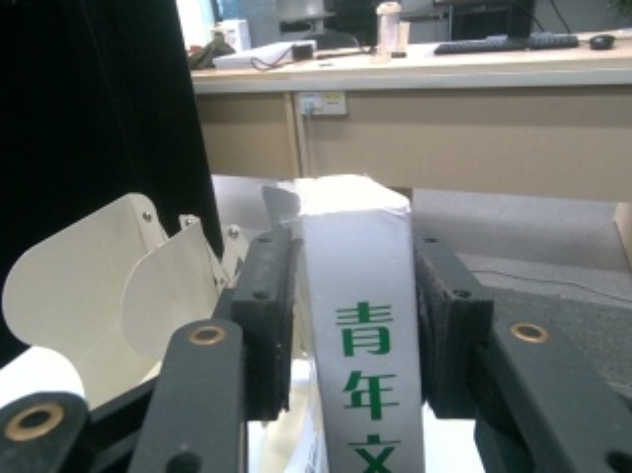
Looking through the camera, point 17,121 is about 1144 mm away.
Taking depth into account, point 1,217 and point 153,39 are 642 mm apart.
The range from the camera to point 67,73 is 1261 mm.
Point 103,49 sits 1241 mm from the camera.
Seen from the camera, point 376,349 lies at a depth of 81 mm.
From the lens, point 1,217 is about 1133 mm away.
The distance from point 17,121 to point 376,349 is 1380 mm.
Point 153,39 sits 1223 mm from the camera.
